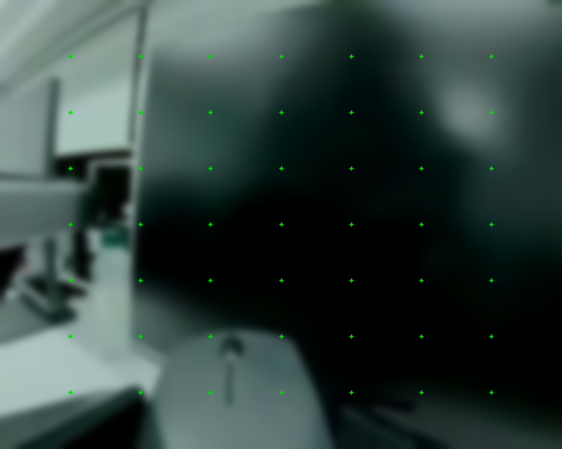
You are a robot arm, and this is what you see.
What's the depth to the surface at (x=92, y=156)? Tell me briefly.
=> 1088 millimeters or so.
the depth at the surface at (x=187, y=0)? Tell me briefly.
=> It's about 770 millimeters away.
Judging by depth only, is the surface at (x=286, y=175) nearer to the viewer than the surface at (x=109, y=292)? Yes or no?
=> Yes
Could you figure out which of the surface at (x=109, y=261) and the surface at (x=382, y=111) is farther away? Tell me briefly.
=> The surface at (x=109, y=261) sits farther back.
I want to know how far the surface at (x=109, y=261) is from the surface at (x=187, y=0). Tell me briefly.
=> I'd say 852 millimeters.
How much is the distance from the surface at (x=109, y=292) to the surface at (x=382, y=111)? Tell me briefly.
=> Somewhere around 399 millimeters.
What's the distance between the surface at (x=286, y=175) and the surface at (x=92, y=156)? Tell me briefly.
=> Somewhere around 1230 millimeters.
